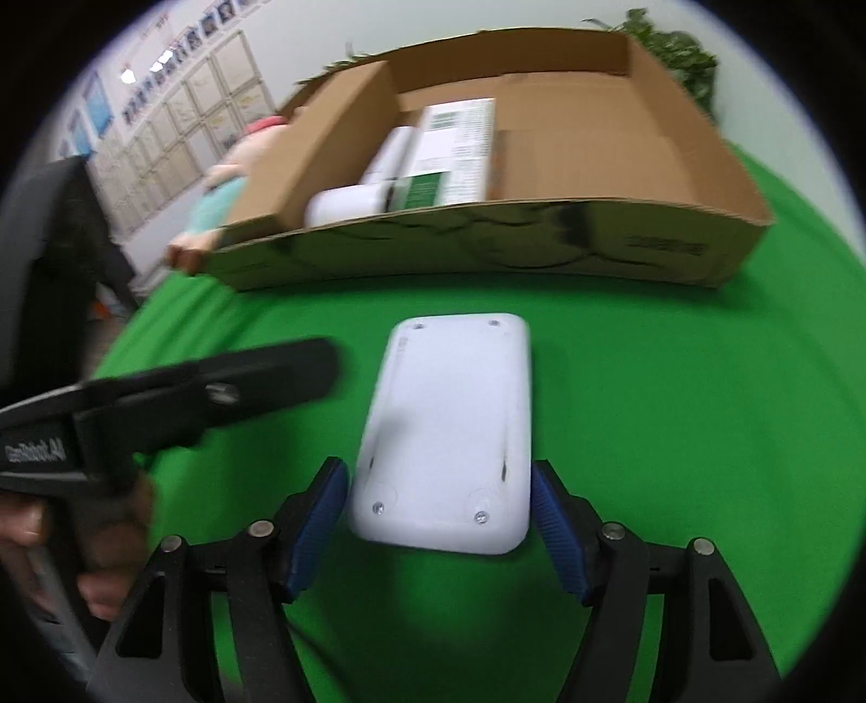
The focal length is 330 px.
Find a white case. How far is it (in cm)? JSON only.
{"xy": [443, 457], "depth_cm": 11.3}
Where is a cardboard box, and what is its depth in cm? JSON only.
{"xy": [611, 174], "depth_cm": 20.9}
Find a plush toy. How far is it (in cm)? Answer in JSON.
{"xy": [188, 250], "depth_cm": 21.1}
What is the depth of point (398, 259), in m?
0.212
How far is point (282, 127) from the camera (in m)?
0.238
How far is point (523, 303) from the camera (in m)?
0.191
